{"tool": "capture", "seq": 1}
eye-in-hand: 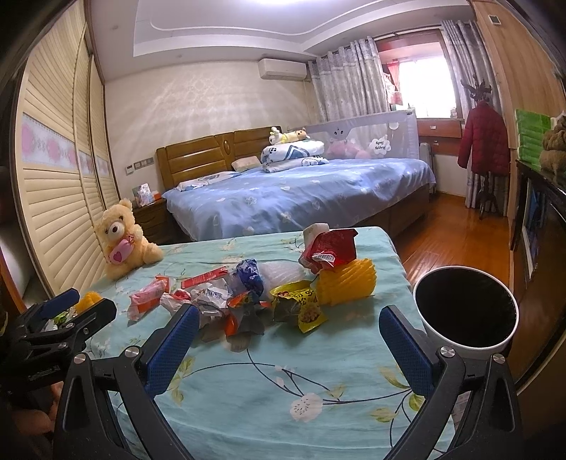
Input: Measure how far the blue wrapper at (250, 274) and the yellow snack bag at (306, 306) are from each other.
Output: 0.097 metres
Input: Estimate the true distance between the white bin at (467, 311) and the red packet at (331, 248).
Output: 0.325 metres
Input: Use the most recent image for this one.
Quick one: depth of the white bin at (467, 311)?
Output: 0.306 metres
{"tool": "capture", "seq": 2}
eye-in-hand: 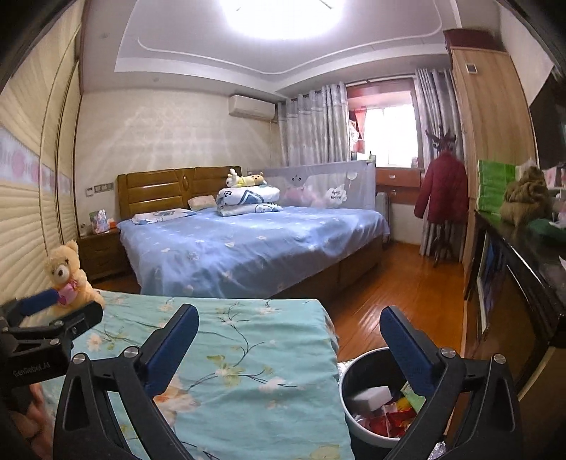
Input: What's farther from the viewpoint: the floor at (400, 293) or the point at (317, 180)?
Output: the point at (317, 180)
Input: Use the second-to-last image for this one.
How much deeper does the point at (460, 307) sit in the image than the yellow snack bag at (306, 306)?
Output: 0.058 metres
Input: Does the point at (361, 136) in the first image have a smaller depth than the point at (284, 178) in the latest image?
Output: yep
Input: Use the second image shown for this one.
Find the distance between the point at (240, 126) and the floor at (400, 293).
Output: 2.951 metres
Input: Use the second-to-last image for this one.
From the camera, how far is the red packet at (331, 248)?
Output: 0.281 metres
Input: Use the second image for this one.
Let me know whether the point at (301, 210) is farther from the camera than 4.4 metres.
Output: nope
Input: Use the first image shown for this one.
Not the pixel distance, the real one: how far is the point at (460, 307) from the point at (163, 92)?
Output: 3.018 metres
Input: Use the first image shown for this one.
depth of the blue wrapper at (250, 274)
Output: 0.310 metres
